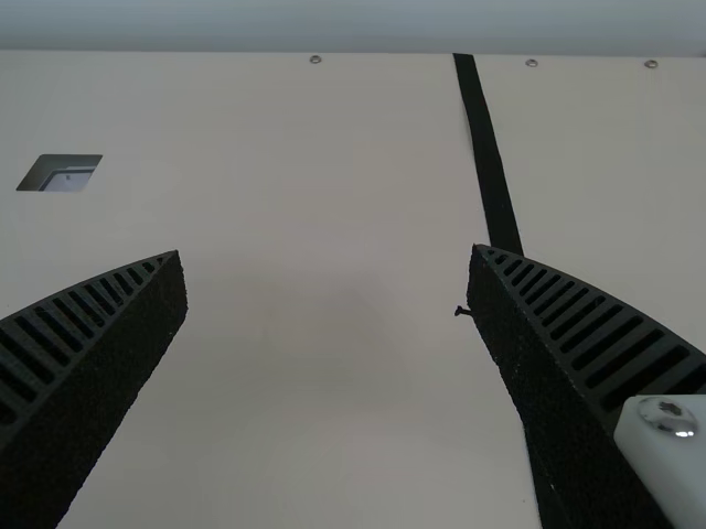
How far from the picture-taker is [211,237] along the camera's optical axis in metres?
0.35

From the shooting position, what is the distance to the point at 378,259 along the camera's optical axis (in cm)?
33.8

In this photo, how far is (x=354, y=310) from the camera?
0.31m

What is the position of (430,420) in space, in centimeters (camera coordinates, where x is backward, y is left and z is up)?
(-26.4, -4.7, -9.6)

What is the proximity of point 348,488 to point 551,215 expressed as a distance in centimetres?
26.9

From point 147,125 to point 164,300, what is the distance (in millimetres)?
409

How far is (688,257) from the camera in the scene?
338mm

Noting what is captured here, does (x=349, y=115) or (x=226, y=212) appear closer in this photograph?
(x=226, y=212)

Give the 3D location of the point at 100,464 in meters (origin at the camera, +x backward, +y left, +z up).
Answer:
(-0.251, 0.148, -0.117)

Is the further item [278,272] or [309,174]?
[309,174]

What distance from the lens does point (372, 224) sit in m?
0.36

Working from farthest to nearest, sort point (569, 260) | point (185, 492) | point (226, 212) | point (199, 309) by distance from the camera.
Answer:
point (226, 212), point (569, 260), point (199, 309), point (185, 492)

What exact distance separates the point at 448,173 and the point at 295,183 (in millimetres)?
140

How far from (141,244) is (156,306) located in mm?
277

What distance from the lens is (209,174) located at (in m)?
0.40

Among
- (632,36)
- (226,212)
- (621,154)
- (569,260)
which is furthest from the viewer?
(632,36)

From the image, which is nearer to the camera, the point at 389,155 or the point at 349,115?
the point at 389,155

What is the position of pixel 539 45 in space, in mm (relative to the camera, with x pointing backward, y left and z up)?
(-555, -241, 283)

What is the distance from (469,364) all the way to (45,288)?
31.6 centimetres

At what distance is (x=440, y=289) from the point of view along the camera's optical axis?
32.2 centimetres

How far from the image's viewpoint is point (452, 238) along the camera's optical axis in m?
0.35

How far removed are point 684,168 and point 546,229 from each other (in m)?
0.17

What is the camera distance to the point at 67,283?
12.92 inches
